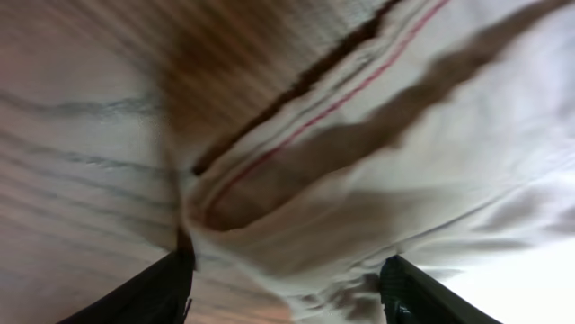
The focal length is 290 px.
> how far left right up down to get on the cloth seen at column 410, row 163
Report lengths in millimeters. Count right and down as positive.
33, -39
